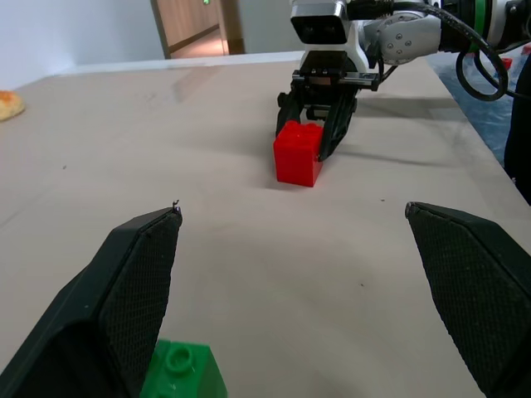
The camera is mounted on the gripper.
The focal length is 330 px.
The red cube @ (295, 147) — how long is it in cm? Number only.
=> 4.8
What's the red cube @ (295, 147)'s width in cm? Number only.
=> 3.3
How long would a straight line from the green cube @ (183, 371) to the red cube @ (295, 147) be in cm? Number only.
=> 17.0
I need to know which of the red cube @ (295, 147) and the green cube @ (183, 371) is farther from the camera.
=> red cube
